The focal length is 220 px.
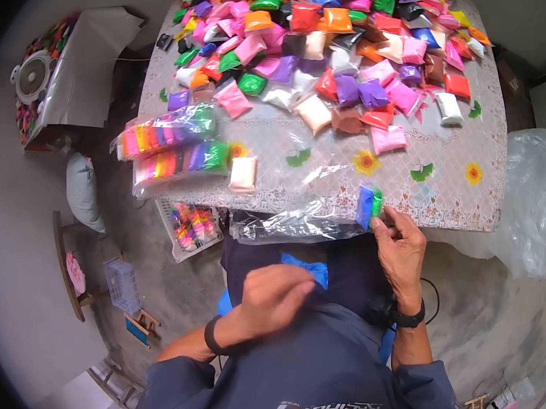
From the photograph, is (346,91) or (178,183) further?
(178,183)

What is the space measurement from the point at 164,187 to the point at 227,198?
7.02 inches

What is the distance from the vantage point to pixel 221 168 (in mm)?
410

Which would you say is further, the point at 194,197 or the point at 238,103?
the point at 194,197

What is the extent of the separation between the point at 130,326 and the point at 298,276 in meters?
1.74

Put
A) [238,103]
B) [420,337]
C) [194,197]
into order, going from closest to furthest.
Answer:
[420,337] → [238,103] → [194,197]

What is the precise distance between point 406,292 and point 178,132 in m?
0.47

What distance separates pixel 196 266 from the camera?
122.4 centimetres

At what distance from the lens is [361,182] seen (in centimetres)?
36.8

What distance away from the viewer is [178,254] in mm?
1067

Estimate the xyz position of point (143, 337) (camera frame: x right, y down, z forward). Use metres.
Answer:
(-1.016, 0.991, 1.235)

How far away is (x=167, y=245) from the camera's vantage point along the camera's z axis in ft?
4.18

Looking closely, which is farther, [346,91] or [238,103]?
[238,103]

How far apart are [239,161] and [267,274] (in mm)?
223

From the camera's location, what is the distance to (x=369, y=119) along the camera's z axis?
1.080 feet

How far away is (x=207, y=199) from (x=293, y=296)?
0.947ft

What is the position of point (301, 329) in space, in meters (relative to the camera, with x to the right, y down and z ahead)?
(0.048, 0.233, 0.363)

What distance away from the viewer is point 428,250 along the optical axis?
84.5 centimetres

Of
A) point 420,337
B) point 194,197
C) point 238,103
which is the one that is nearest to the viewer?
point 420,337

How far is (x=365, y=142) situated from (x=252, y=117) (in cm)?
22.0

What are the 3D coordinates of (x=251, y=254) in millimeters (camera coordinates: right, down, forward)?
(-51, 113, 493)

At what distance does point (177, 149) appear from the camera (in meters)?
0.43

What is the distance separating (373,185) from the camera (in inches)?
14.17
